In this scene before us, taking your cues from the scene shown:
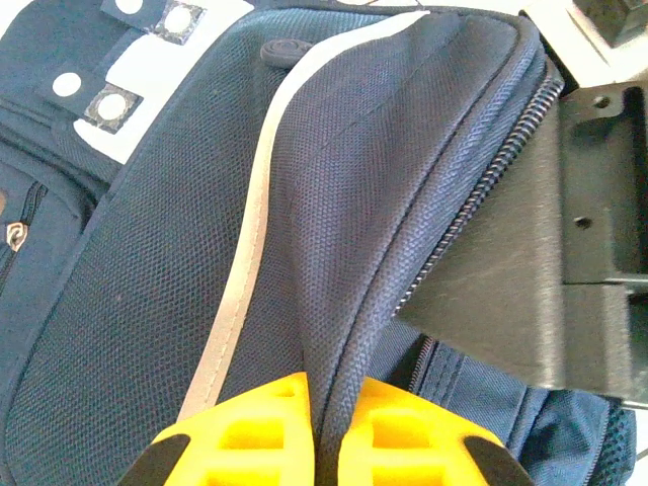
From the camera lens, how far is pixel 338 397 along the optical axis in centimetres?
7.2

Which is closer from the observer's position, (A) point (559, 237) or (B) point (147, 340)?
(A) point (559, 237)

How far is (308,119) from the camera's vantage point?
0.108m

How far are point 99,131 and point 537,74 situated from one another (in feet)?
0.652

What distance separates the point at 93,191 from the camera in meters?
0.193

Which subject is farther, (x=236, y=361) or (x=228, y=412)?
(x=236, y=361)

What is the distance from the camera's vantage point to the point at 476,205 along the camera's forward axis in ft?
0.276

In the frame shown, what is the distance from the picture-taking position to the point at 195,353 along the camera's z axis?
0.412 feet

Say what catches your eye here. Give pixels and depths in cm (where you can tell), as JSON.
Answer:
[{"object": "zipper", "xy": [486, 181], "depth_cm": 8.4}, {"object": "student bag", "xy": [151, 285]}]

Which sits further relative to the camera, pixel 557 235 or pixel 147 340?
pixel 147 340

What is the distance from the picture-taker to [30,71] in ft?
0.752

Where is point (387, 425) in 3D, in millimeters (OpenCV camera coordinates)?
(12, 32, 72)

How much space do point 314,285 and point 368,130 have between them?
0.134 feet

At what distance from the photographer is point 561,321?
7.5 cm

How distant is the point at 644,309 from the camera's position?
0.091 meters

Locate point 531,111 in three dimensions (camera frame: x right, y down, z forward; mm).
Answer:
(44, -28, 83)

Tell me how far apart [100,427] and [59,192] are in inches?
4.75

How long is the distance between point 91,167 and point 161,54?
7.7 centimetres
